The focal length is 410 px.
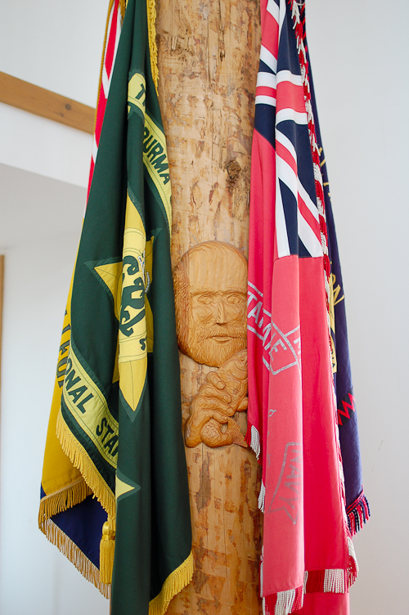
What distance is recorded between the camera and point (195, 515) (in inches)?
28.6

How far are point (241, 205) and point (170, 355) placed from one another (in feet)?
1.09

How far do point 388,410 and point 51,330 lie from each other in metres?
1.78

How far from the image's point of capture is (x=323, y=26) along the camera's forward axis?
1748 mm

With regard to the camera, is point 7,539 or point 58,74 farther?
point 7,539

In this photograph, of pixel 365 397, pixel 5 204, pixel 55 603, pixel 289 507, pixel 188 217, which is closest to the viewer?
pixel 289 507

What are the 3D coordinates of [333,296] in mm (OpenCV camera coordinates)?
(279, -24, 897)

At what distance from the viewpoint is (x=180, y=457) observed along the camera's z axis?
69cm

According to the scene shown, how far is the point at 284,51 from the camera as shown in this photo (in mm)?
821

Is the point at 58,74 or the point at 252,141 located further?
the point at 58,74

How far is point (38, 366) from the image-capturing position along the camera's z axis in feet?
7.80

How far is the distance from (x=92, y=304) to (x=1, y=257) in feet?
7.37

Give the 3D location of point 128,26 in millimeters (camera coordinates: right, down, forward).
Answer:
(-147, -542, 797)

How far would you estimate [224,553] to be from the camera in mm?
718

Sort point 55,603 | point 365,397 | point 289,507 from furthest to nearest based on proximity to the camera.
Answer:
1. point 55,603
2. point 365,397
3. point 289,507

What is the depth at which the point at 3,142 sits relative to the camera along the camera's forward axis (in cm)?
147

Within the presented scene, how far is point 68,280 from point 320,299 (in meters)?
1.86

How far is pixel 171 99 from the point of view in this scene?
2.69 ft

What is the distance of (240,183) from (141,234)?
24cm

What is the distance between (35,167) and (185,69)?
0.94m

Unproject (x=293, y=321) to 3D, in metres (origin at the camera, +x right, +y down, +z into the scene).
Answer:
(0.15, 0.02, 0.70)

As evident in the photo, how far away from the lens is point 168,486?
675 mm

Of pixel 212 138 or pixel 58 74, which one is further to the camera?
pixel 58 74
